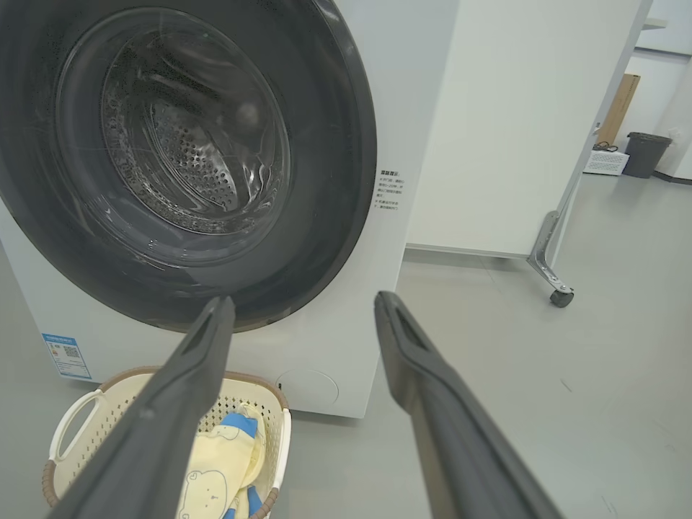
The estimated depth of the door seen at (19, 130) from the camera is 37 cm.
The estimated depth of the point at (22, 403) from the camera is 57 cm.
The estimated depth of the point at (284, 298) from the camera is 45 cm.
